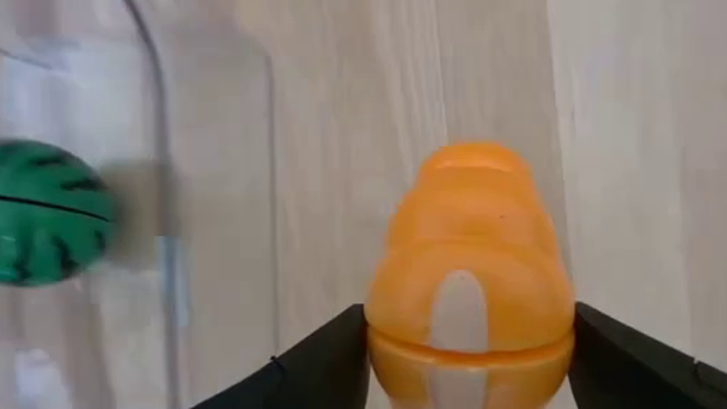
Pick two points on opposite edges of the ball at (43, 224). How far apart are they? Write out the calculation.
Real span ≈ 5.7 cm
Endpoints: (43, 144), (43, 283)
Span in pixels = 283 - 144 = 139 px
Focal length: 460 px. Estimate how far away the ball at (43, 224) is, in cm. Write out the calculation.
Depth = focal length × real span / span in pixels = 460 × 5.7 / 139 = 18.9 cm
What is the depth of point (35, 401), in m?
0.241
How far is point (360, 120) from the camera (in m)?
0.206
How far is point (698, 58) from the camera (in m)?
0.185
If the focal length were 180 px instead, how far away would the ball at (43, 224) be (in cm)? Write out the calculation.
Depth = focal length × real span / span in pixels = 180 × 5.7 / 139 = 7.4 cm
